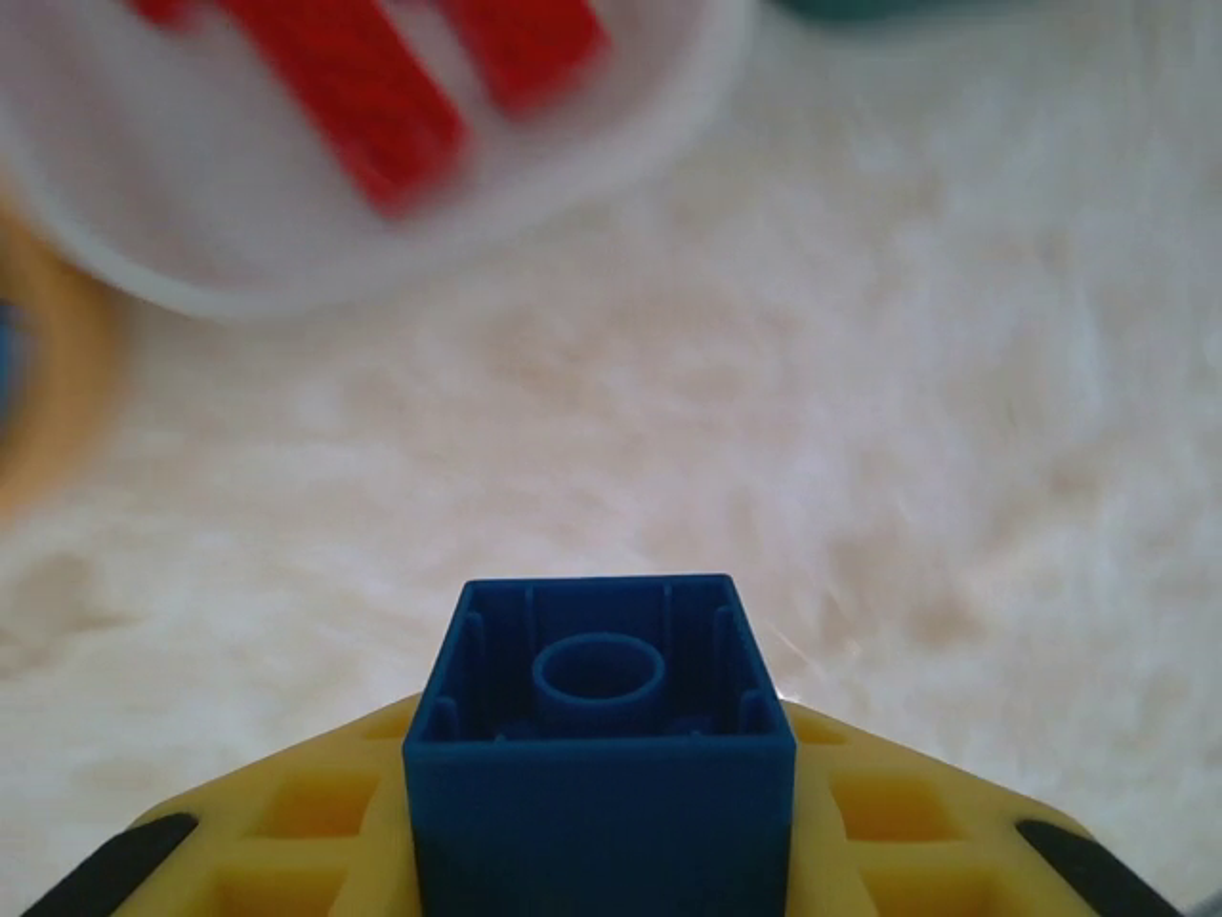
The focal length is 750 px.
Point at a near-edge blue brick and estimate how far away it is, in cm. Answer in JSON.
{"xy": [600, 746], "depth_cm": 5.7}
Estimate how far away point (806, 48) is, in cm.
23.9
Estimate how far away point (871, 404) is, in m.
0.25
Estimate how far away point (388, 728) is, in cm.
8.1
